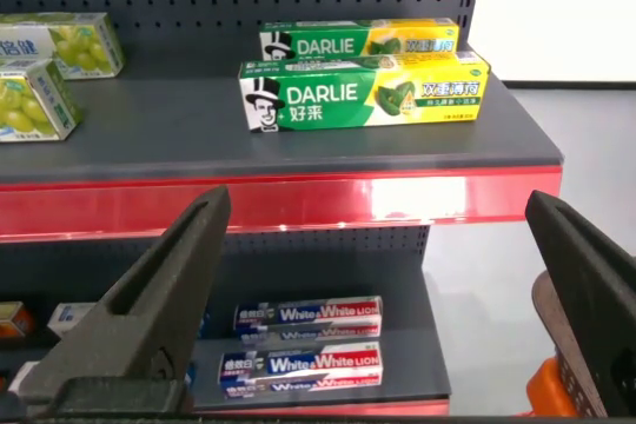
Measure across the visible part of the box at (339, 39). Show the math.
Real span ≈ 18.1 cm
Edges: (262, 41), (457, 36)
Span in the image = √((457 - 262)² + (41 - 36)²) = 195 px
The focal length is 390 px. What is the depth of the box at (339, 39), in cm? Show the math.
Distance = focal length × real span / span in the image = 390 × 18.1 / 195 = 36.2 cm
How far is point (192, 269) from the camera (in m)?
0.094
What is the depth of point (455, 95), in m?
0.295
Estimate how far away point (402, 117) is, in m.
0.303
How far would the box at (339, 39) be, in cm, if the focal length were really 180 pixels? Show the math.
Distance = focal length × real span / span in the image = 180 × 18.1 / 195 = 16.7 cm
